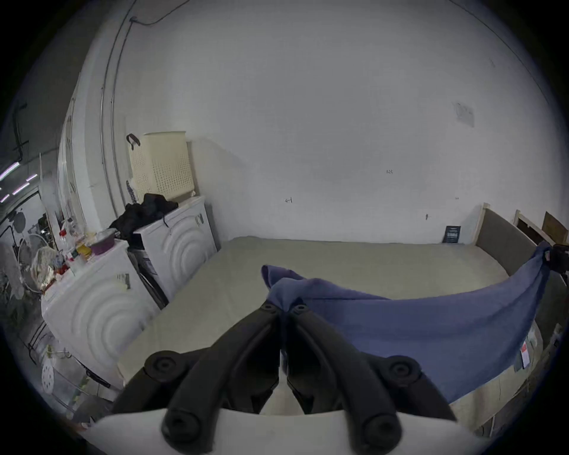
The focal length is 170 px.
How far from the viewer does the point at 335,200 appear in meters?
1.04

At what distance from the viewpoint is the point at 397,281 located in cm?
68.1

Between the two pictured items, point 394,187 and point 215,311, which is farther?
point 394,187

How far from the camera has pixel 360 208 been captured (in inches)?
40.19

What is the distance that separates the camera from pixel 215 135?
1012 millimetres

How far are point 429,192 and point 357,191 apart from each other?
1.756ft

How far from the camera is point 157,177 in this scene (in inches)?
31.35

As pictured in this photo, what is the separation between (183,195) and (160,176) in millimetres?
257

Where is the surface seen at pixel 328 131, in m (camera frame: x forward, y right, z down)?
(0.864, 0.258, -0.566)

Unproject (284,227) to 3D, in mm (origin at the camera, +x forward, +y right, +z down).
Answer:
(1205, -1, -8)

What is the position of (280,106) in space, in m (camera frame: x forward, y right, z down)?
(0.849, -0.026, -0.742)

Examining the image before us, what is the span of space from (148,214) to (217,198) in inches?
23.21

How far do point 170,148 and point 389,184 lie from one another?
1.44 meters

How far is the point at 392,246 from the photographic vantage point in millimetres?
978

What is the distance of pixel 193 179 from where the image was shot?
1.21 meters

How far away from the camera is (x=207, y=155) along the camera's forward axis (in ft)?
3.58

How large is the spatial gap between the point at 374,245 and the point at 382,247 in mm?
58

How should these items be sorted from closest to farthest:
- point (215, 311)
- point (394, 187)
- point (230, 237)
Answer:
point (215, 311), point (394, 187), point (230, 237)

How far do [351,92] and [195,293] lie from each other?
138.9 centimetres

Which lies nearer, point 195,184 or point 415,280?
point 415,280

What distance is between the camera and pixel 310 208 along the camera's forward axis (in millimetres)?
1099

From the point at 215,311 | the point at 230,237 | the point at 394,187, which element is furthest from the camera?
the point at 230,237
